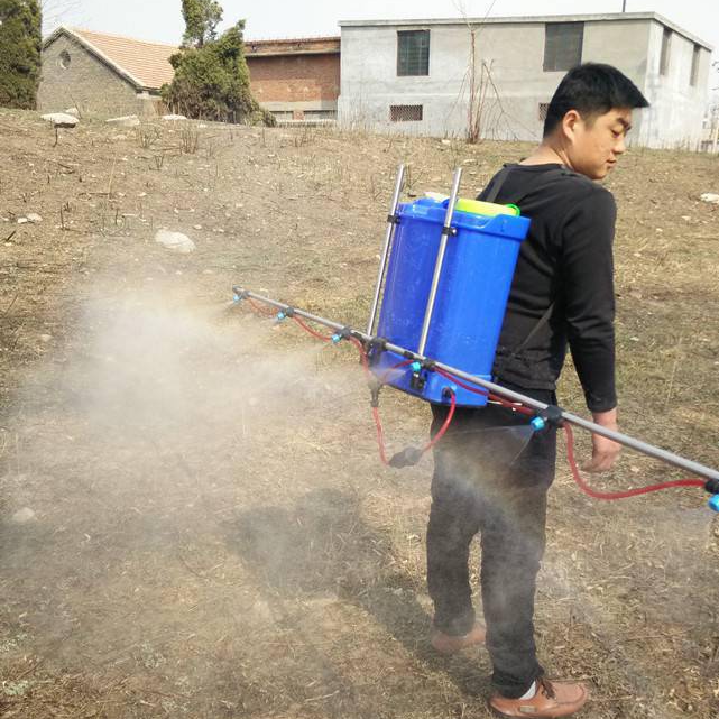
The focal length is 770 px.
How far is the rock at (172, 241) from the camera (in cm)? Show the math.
Opposite edges: (154, 235), (195, 248)
Physical span ≈ 40.7 cm
Span in pixels = sqrt((195 - 154)^2 + (248 - 235)^2) = 43 px
Distance from the camera = focal length * physical span / span in pixels = 770 * 40.7 / 43 = 728.8 cm
